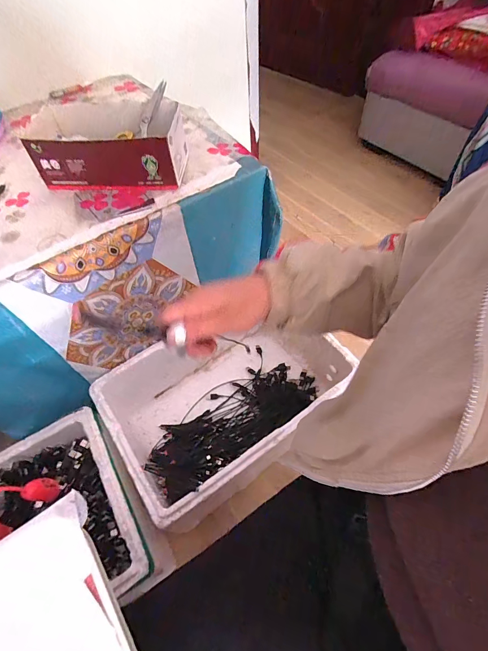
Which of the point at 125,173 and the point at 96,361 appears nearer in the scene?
the point at 125,173

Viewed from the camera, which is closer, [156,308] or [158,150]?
[158,150]

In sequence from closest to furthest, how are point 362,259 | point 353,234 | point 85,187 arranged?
1. point 362,259
2. point 85,187
3. point 353,234

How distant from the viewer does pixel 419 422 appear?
224 millimetres

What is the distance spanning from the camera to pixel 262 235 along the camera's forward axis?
75.0cm

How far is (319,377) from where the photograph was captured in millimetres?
912

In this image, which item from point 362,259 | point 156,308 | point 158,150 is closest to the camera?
point 362,259

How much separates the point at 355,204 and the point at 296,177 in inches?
10.74

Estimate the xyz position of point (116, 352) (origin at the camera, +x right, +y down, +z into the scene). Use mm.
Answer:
(-287, 61, 756)

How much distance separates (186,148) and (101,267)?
0.924ft

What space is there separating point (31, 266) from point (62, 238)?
0.232ft

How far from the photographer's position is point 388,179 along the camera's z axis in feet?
4.620

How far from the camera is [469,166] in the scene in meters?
1.104

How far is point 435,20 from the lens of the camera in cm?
125.6

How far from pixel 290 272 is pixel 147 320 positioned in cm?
48.4

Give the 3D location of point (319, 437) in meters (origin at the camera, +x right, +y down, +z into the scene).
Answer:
(0.094, 0.139, 0.416)

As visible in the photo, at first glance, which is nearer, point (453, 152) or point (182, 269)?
point (182, 269)

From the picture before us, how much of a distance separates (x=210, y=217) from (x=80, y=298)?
28.3 centimetres

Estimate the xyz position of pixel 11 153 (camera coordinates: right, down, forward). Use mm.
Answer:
(-481, -356, 697)

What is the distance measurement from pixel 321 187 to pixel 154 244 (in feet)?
3.387

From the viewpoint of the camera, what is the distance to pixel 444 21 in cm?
126.5

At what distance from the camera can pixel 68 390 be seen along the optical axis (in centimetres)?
72.9

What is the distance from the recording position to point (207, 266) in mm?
724
